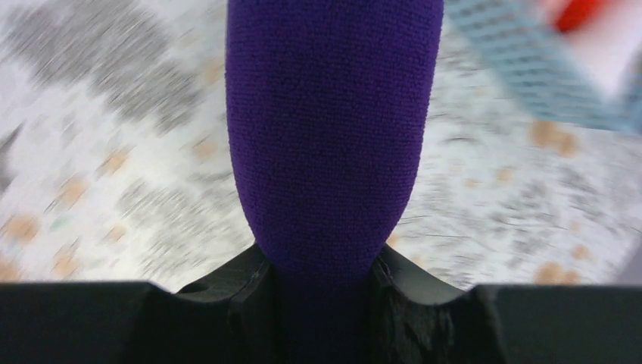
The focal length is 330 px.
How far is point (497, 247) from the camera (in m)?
0.362
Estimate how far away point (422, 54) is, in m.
0.082
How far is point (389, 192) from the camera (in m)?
0.090
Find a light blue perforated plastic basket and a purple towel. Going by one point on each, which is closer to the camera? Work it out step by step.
Light blue perforated plastic basket: at (518, 45), depth ≈ 25.3 cm
Purple towel: at (331, 66), depth ≈ 7.6 cm
Depths: 7.6 < 25.3
Closer: purple towel
